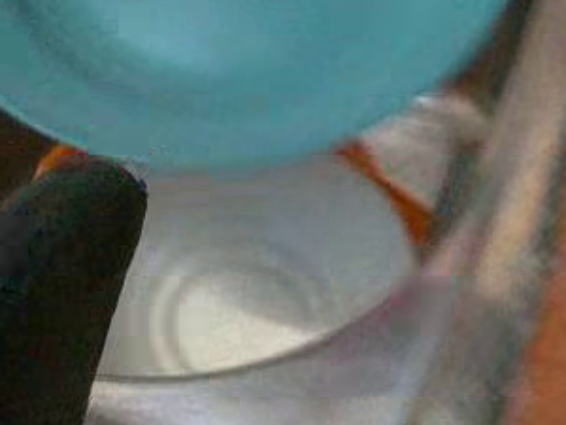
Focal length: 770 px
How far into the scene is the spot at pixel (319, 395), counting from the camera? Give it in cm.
approximately 20.6 cm
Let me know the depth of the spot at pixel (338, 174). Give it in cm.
approximately 40.5 cm
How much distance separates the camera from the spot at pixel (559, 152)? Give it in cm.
approximately 26.5 cm
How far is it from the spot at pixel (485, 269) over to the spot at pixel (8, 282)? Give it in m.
approximately 0.178 m
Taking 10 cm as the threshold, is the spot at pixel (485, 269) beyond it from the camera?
yep
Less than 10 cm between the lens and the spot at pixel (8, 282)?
yep
